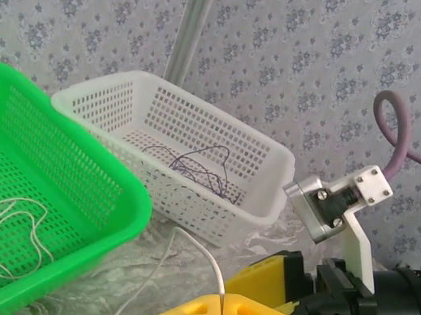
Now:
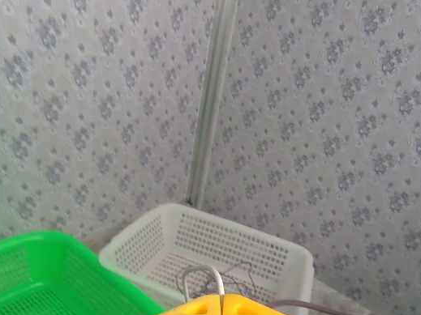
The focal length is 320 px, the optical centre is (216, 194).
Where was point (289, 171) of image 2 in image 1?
[285, 69]
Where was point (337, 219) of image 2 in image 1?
[324, 132]
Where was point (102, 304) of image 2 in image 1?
[50, 156]
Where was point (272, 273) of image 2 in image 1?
[247, 171]
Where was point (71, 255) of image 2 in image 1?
[16, 93]
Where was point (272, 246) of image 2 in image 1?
[254, 142]
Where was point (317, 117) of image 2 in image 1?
[334, 6]
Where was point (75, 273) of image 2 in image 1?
[18, 116]
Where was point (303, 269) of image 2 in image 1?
[284, 167]
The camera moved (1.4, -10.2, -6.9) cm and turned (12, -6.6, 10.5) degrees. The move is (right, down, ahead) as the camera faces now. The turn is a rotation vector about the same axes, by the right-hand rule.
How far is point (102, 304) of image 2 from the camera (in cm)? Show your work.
Match in image 1: (50, 156)
Lens distortion: small
With the camera's turn undone = (50, 156) rotated by (-12, 6.6, -10.5) degrees = (95, 249)
Disparity in y = 249 − 304 = -55 px
Pixels from centre = 249 − 194 = 55 px
Depth = (focal length × move down − pixels from centre × move ahead) / disparity = (320 × (-10.2) − 55 × (-6.9)) / (-55) = (-3264 − (-379.5)) / (-55) = -2884.5 / (-55) = 52.4 cm
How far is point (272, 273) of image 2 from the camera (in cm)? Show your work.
Match in image 1: (247, 171)
Lens distortion: small
With the camera's turn undone = (247, 171) rotated by (-12, 6.6, -10.5) degrees = (286, 229)
Disparity in y = 229 − 273 = -44 px
Pixels from centre = 229 − 194 = 35 px
Depth = (focal length × move down − pixels from centre × move ahead) / disparity = (320 × (-10.2) − 35 × (-6.9)) / (-44) = (-3264 − (-241.5)) / (-44) = -3022.5 / (-44) = 68.7 cm
